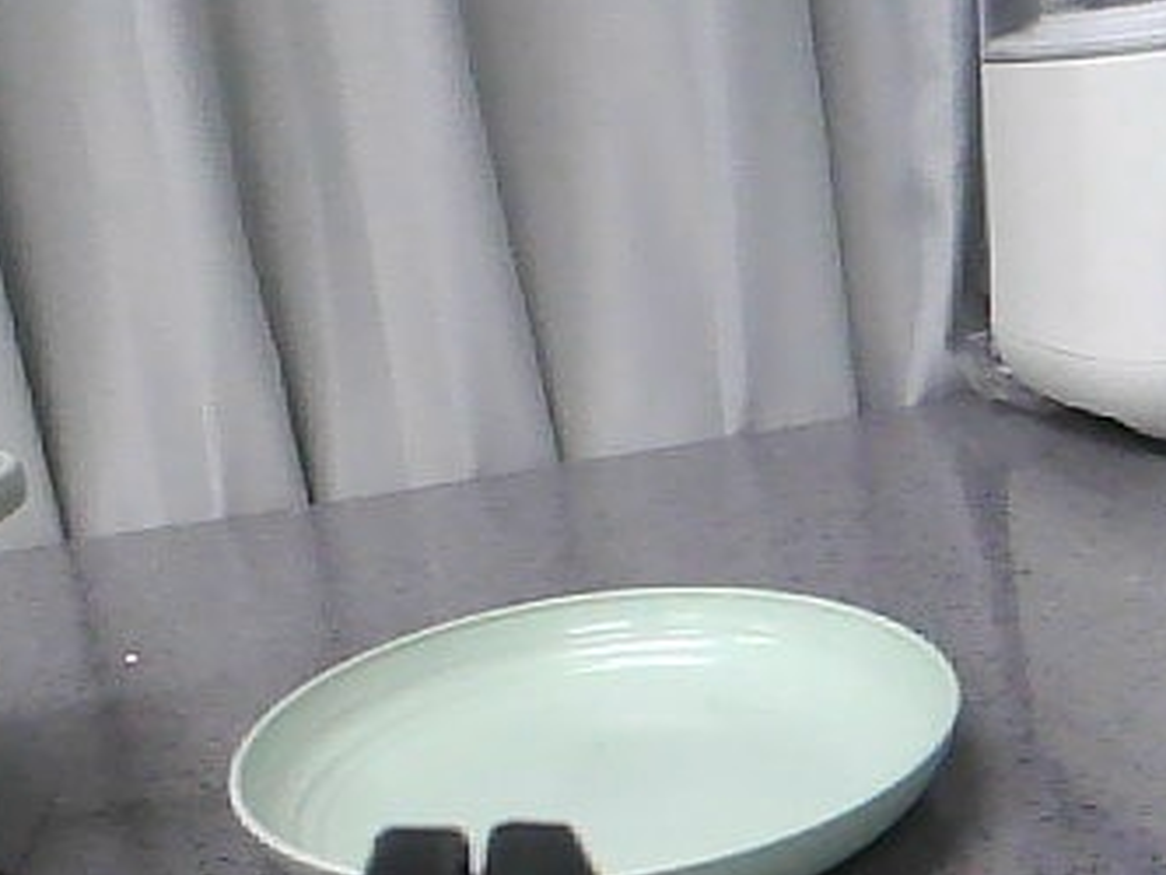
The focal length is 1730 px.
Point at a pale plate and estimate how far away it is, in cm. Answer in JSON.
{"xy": [726, 740], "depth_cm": 49.7}
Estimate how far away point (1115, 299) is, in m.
0.707
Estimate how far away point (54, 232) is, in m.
0.857
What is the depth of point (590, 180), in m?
0.863
